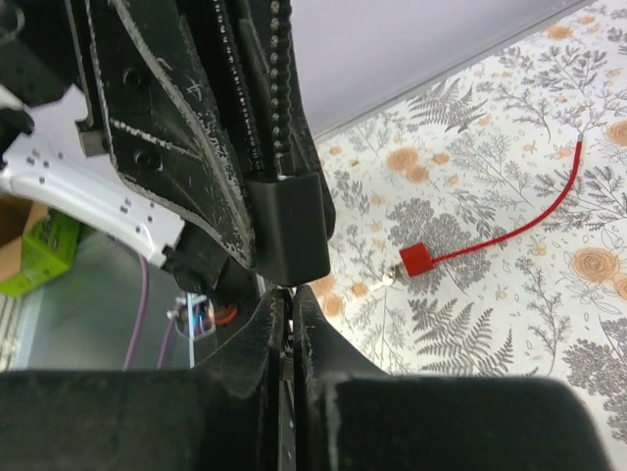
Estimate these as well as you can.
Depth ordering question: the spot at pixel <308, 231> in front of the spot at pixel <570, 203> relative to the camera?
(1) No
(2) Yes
(2) Yes
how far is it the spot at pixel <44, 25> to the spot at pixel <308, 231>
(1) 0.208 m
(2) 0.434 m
(1) 0.208 m
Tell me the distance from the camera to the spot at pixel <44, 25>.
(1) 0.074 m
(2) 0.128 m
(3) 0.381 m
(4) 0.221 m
(4) 0.221 m
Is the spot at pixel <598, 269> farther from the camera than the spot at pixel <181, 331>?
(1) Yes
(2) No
(2) No
